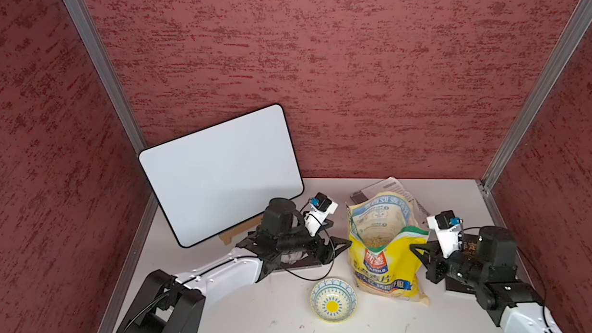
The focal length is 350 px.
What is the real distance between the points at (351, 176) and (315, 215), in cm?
54.9
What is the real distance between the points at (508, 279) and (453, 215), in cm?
15.6
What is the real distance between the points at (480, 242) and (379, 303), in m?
0.37
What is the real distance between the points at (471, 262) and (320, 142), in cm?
62.2
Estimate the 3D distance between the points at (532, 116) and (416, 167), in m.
0.37
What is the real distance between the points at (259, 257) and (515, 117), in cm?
92.3
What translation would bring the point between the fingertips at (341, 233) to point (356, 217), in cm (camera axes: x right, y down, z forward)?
3.5, -4.1, -0.8
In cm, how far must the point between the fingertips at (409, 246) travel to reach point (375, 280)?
11.6
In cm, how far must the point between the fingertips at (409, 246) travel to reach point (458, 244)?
12.6
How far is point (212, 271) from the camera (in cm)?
55.9
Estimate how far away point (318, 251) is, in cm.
77.3
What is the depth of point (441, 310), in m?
0.95
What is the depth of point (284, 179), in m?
1.11
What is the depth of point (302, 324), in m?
0.90
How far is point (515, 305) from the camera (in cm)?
56.0
